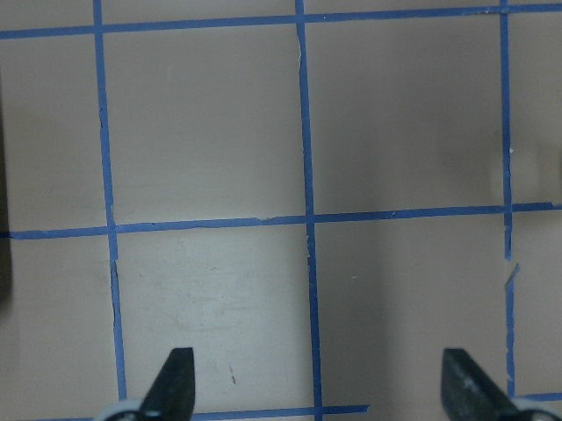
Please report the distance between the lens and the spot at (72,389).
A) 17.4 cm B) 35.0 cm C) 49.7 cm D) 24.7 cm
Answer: C
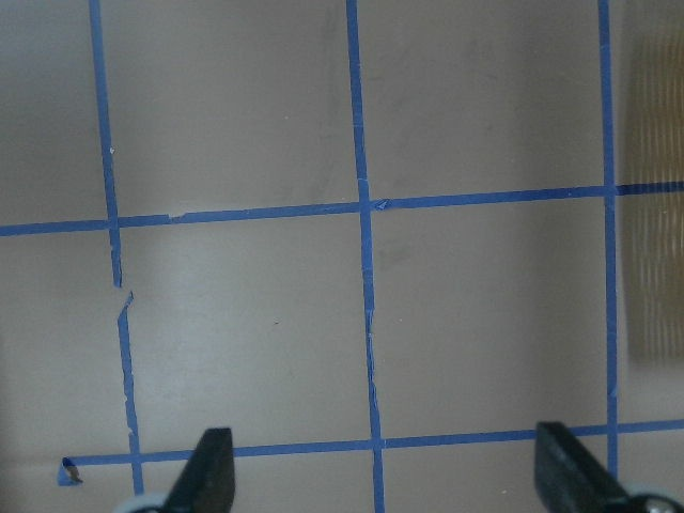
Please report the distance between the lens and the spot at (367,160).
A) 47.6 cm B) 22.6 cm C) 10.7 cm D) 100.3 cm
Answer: A
